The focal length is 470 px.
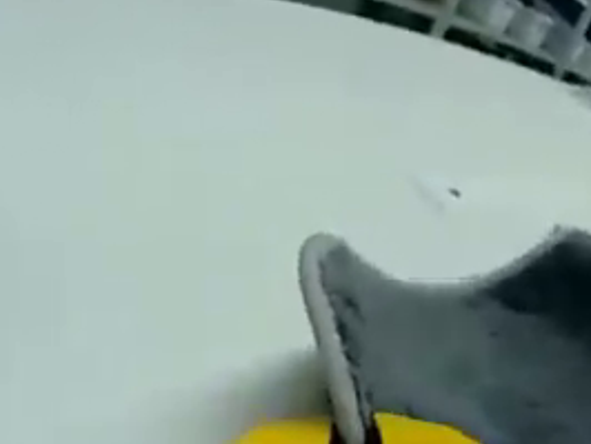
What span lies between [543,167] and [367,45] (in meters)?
0.325

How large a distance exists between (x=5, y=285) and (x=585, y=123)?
1.042 m

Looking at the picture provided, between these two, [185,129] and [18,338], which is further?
[185,129]

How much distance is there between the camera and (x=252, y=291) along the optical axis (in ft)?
0.692

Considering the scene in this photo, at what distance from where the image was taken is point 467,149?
44.9 centimetres

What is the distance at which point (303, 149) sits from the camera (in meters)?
0.334

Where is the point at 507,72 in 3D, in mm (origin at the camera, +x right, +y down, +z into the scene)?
(477, -343, 966)

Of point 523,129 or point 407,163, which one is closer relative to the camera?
point 407,163

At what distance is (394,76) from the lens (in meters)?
0.576

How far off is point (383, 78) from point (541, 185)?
228mm

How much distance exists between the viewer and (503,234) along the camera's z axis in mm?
329

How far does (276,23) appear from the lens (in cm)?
62.0

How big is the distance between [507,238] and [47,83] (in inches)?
14.00

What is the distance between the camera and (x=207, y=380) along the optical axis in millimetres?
167

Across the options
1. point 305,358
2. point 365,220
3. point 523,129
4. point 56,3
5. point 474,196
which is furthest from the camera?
point 523,129

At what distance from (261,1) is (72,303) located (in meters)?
0.661

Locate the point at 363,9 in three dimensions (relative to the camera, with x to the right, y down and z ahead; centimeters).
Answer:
(39.7, -131.1, 271.0)

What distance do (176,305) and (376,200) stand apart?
0.164m

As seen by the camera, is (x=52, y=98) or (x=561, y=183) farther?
(x=561, y=183)

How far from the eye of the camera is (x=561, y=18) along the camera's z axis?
3.228 m

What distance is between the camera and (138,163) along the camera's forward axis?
261mm

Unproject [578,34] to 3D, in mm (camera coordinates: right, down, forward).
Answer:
(2095, -1418, 2899)

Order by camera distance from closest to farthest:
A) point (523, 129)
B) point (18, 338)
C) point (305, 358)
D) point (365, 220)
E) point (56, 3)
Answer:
point (18, 338)
point (305, 358)
point (365, 220)
point (56, 3)
point (523, 129)
